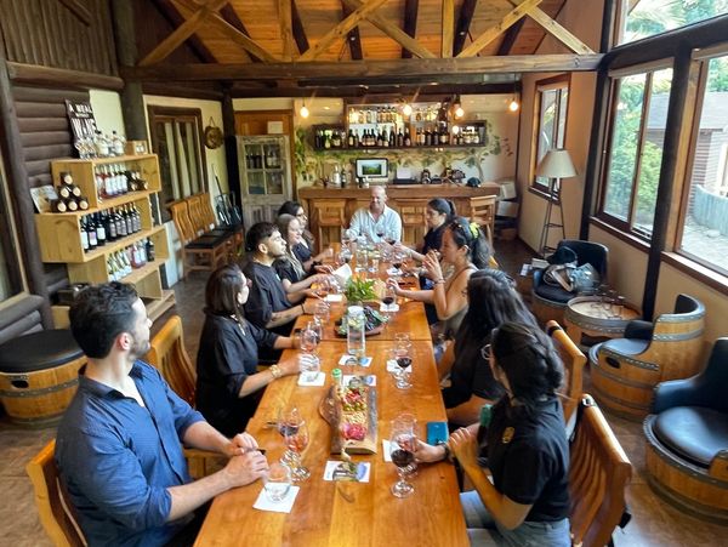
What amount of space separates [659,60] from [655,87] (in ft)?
1.32

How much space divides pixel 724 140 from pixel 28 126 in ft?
18.1

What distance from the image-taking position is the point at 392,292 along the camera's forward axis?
3752 millimetres

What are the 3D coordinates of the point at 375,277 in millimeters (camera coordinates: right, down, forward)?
(92, 29, 4184)

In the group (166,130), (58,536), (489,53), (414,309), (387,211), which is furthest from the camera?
(489,53)

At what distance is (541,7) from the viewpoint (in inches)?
280

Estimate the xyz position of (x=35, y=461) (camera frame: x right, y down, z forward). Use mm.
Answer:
(-1005, 576, 1600)

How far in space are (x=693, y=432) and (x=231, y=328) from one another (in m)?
2.55

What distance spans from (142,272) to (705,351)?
17.1 ft

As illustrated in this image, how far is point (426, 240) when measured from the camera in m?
5.02

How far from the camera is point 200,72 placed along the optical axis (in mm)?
5758

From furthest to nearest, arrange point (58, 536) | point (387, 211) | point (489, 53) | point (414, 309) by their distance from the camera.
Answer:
point (489, 53) > point (387, 211) > point (414, 309) > point (58, 536)

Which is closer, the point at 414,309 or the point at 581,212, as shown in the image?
the point at 414,309

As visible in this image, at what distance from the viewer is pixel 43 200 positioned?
4.50 meters

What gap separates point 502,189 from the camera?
918 cm

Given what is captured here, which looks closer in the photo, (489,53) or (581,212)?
(581,212)

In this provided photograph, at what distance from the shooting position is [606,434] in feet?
5.96

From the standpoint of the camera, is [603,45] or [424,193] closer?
[603,45]

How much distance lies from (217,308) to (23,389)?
2097mm

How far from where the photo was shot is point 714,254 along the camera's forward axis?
12.8ft

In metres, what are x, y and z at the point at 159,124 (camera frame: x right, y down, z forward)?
(-2.78, -2.03, 7.11)

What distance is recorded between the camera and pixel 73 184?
4.67m

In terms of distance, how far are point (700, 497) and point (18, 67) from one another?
556cm
